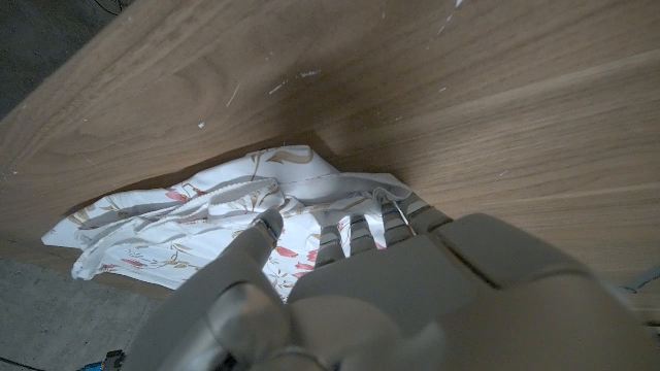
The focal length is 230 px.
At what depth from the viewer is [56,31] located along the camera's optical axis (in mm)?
667

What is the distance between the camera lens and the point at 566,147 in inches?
4.98

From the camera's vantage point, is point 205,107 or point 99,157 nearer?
point 205,107

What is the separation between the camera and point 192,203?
0.172 m

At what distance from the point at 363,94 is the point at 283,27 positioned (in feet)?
0.150

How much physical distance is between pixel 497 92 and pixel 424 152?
0.141ft

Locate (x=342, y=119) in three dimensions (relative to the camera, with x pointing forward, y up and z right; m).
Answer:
(0.128, 0.037, 0.010)

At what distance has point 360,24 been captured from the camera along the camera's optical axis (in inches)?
3.67

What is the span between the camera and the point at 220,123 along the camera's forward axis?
0.140 metres

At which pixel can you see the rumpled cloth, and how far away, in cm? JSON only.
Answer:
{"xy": [186, 215], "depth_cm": 18.0}

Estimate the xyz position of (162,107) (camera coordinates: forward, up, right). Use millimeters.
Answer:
(135, 46, -96)

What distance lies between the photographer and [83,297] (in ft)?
2.626

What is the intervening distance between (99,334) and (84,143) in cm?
104.1

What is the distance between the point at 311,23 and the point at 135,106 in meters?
0.117

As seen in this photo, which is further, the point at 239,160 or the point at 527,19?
the point at 239,160

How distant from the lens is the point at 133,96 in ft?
0.432

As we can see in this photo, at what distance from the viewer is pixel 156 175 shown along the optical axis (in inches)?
7.31

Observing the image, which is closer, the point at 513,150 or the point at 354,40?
the point at 354,40
